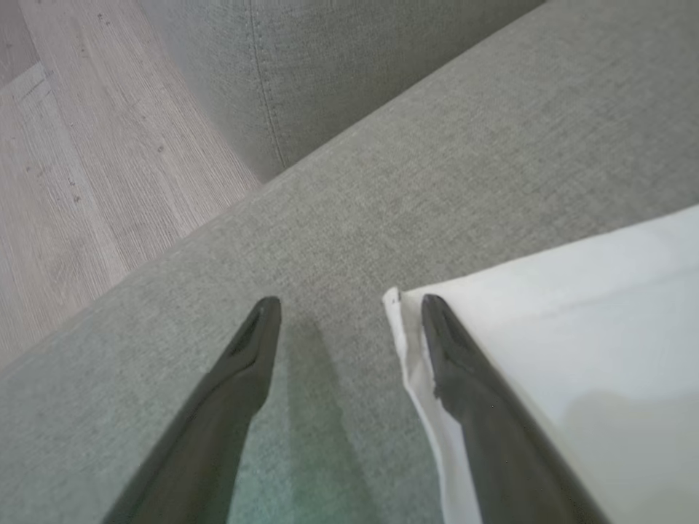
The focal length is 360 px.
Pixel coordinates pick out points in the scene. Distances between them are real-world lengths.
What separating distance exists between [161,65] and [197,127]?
153 millimetres

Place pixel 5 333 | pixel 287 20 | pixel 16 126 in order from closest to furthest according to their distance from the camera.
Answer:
1. pixel 287 20
2. pixel 5 333
3. pixel 16 126

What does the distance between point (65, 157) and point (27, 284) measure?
221mm

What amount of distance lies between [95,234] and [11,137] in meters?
0.286

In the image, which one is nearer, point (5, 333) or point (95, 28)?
point (5, 333)

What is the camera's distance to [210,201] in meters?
0.544

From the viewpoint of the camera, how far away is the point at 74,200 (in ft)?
1.885

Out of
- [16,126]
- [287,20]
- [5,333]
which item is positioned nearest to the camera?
[287,20]

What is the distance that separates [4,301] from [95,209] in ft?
0.684

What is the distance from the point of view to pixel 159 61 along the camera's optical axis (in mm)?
620

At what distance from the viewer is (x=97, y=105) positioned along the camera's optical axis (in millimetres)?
615

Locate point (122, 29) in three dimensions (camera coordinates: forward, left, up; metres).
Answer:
(0.651, 0.416, 0.428)

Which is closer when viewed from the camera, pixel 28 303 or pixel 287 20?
pixel 287 20

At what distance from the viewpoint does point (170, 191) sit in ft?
1.826

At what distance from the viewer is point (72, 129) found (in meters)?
0.610

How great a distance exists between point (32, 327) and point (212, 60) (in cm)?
55.1

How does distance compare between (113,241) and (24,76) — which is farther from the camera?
(24,76)

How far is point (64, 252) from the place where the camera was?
0.554m

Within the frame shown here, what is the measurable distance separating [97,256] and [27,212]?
17.2 centimetres

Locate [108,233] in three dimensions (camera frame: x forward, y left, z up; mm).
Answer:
(552, 377, 44)

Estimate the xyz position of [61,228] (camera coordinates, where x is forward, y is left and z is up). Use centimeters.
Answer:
(56.5, 46.5, 5.5)

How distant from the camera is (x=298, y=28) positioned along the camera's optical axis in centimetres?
20.0

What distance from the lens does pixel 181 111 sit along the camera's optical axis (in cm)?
59.0
